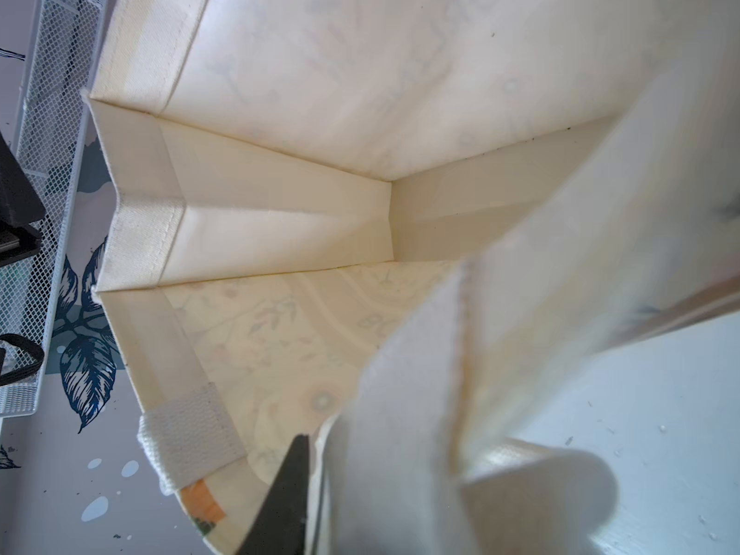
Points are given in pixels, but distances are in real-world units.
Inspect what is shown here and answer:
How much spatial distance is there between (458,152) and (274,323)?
0.733 feet

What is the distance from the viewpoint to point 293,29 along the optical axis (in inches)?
6.60

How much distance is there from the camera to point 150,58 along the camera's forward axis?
0.15 m

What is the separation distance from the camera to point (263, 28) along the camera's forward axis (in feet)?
0.53

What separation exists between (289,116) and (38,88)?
1.168ft

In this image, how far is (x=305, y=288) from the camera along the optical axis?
246 mm

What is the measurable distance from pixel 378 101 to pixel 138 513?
2.181 feet

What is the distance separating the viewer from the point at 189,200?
0.17 metres

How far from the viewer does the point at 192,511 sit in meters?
0.11

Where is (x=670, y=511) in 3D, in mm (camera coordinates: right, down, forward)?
(192, 141, 223)

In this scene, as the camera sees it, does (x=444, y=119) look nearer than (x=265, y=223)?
No

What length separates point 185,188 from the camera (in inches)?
6.74

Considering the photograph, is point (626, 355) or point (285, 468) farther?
point (626, 355)

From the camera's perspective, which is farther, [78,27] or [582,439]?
[78,27]

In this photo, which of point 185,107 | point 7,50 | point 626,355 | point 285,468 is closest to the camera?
point 285,468

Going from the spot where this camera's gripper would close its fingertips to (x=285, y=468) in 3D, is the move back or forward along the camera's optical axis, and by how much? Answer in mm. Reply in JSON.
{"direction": "back", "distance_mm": 19}

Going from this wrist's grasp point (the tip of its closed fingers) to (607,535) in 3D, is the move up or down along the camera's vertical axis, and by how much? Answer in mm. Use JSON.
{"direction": "down", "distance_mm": 121}

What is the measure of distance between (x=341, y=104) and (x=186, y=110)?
10.4 cm

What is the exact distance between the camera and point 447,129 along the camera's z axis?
0.27 meters

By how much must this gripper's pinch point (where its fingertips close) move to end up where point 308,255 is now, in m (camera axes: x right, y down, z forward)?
(-0.044, -0.067, 0.165)

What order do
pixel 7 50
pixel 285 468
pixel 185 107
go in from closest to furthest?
pixel 285 468 < pixel 185 107 < pixel 7 50

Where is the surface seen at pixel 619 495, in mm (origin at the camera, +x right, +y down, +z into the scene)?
(174, 143, 240)

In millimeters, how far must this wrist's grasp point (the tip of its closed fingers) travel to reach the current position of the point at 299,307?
140

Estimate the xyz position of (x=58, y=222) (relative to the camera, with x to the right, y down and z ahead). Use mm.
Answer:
(-386, -64, 346)

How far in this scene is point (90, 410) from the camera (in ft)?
1.37

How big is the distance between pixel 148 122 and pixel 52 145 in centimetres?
30.8
